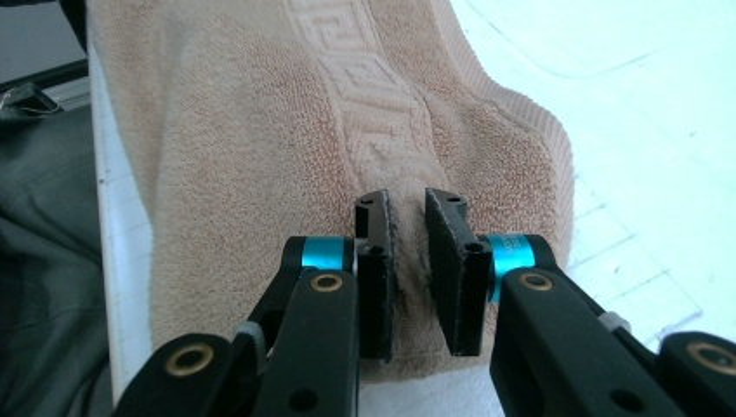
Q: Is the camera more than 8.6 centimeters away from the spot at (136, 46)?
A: Yes
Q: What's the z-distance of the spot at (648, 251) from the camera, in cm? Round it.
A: About 17 centimeters
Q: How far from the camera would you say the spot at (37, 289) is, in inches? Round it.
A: About 11 inches
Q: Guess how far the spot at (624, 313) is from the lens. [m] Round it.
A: About 0.16 meters
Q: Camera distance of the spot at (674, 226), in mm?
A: About 178 millimeters
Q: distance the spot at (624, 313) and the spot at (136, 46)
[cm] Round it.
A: About 27 centimeters
